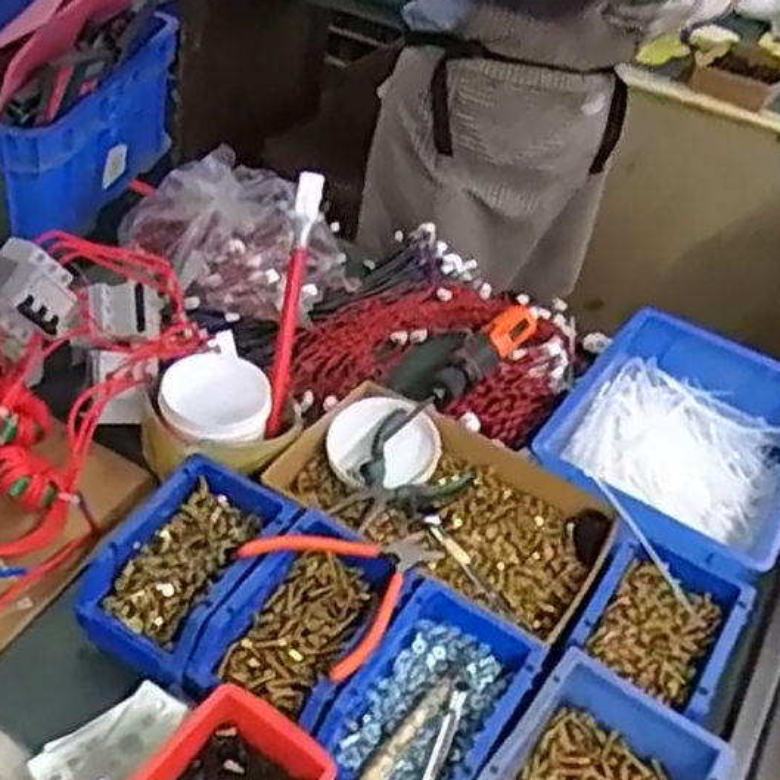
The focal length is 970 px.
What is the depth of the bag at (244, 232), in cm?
108.5
